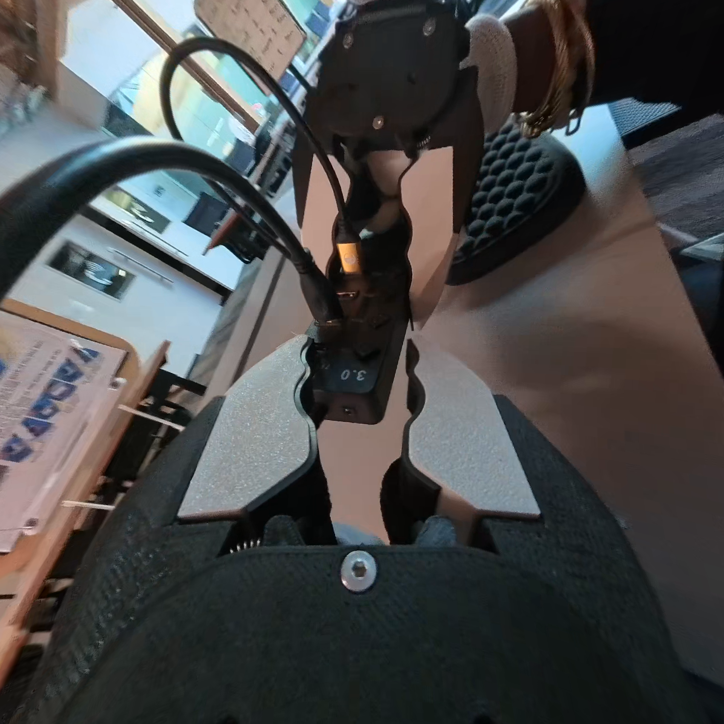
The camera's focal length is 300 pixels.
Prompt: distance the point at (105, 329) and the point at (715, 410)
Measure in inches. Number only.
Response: 203.3

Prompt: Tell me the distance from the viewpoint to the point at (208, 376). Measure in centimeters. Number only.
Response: 371.3

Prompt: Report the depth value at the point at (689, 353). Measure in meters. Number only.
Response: 0.134

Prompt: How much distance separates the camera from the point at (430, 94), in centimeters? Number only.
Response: 14.4

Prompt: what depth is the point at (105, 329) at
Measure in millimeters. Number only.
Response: 3932

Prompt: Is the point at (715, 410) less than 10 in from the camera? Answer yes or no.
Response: Yes.

